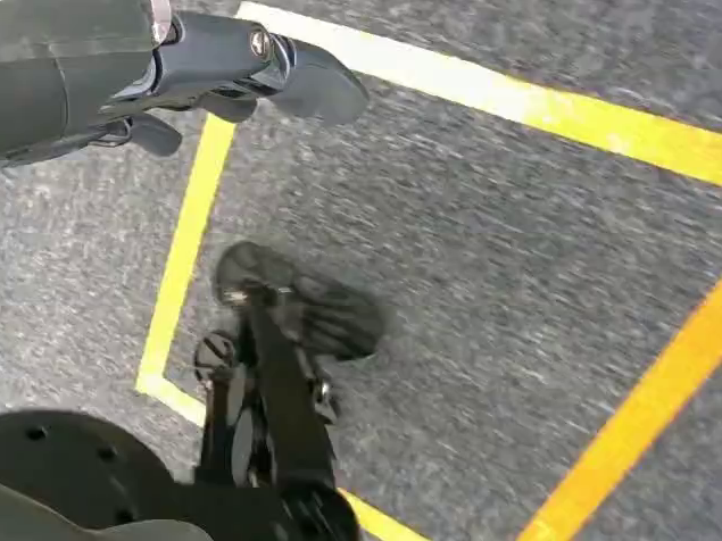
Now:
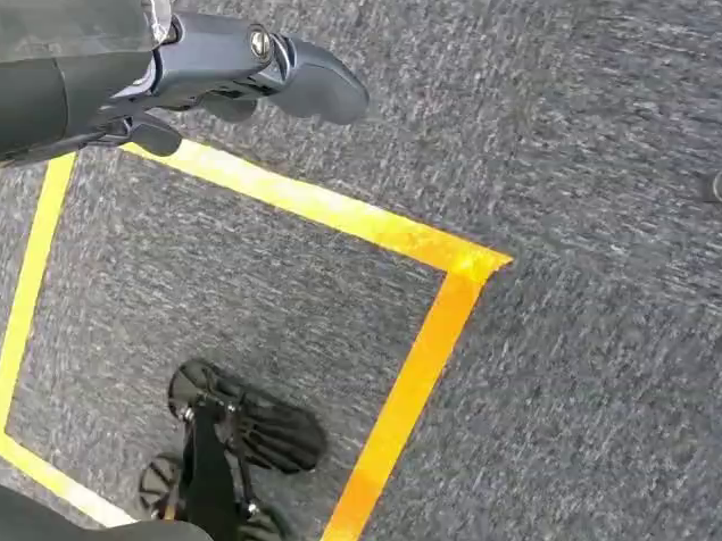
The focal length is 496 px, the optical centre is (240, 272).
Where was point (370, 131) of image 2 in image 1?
out of view
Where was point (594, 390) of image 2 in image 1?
out of view
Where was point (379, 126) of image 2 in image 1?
out of view
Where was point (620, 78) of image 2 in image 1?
out of view
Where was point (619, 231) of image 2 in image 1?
out of view
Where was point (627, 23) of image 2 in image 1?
out of view
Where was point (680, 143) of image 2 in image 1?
out of view
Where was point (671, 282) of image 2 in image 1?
out of view
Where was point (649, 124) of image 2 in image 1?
out of view
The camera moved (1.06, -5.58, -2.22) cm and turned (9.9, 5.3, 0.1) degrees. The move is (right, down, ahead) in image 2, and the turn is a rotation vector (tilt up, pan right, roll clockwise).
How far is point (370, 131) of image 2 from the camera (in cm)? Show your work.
Same point in image 1: out of view, so can't triangulate
Depth ≈ 25.9 cm
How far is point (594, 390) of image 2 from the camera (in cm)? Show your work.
Same point in image 1: out of view, so can't triangulate
Depth ≈ 23.9 cm
